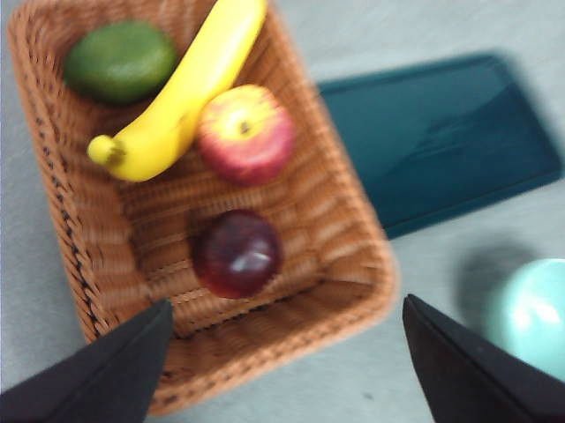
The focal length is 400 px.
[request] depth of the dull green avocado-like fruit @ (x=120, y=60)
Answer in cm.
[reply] Close to 28.7 centimeters.
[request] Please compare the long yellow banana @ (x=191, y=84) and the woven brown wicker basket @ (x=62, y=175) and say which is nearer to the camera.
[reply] The woven brown wicker basket is closer.
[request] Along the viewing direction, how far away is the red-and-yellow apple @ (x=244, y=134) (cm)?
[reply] Close to 27.4 centimeters.
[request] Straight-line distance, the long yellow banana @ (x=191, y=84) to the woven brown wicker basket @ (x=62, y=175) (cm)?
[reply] 11.0 centimeters
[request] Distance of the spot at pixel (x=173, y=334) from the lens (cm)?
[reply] About 28.7 centimeters.
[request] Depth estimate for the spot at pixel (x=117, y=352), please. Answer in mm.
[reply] 91 millimeters or so.
